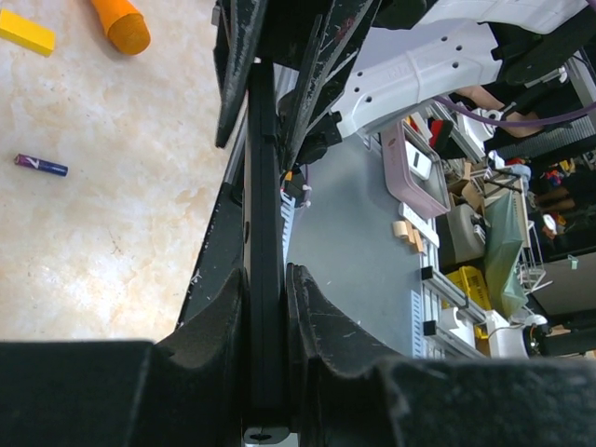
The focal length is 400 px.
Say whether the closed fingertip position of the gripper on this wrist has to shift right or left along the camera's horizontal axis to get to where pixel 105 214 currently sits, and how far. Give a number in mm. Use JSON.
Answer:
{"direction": "left", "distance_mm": 190}

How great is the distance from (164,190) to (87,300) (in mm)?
157

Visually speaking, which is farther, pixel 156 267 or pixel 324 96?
pixel 156 267

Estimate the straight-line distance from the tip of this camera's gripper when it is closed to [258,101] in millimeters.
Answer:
70

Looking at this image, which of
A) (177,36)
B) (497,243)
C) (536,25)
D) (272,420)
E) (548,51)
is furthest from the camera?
(497,243)

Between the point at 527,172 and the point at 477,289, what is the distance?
1.19m

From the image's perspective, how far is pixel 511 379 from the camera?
35 mm

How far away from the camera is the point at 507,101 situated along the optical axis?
4.262 feet

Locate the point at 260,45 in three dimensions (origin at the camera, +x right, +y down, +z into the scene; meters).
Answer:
(-0.020, -0.095, 0.212)

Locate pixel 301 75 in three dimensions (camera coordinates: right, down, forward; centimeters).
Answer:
(0.1, -6.0, 16.5)

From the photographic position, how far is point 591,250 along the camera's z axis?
3941 millimetres

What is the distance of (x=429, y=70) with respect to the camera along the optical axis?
472 millimetres

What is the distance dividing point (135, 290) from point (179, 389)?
391mm

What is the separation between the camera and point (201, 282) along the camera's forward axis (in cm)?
46.2

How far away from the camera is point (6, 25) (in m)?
0.38

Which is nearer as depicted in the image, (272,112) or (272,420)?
(272,420)

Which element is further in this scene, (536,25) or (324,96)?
(536,25)

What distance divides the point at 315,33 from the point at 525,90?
1.32m

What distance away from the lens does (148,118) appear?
1.581 feet

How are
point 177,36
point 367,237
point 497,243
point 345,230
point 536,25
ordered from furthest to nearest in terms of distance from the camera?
1. point 497,243
2. point 367,237
3. point 345,230
4. point 177,36
5. point 536,25

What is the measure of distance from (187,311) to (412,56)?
39.1cm

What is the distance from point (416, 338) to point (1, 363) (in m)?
0.82

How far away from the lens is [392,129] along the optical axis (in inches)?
36.86

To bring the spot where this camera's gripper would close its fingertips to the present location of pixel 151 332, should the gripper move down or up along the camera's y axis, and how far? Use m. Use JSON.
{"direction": "down", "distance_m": 0.092}

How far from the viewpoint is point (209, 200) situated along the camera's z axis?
0.51 meters

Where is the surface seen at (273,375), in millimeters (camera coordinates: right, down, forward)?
(-6, 38, 99)

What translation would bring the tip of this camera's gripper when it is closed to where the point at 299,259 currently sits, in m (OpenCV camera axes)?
(0.010, 0.034, 0.455)
